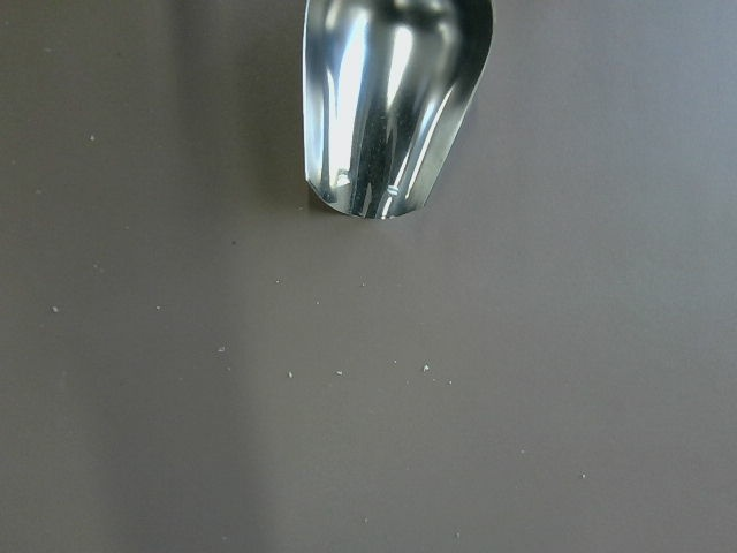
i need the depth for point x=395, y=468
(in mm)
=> ~323 mm
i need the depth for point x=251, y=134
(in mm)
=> ~306 mm
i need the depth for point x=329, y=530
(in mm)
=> ~321 mm
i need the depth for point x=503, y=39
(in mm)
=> ~315 mm
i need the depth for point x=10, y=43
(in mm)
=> ~293 mm
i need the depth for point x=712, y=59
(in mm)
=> ~325 mm
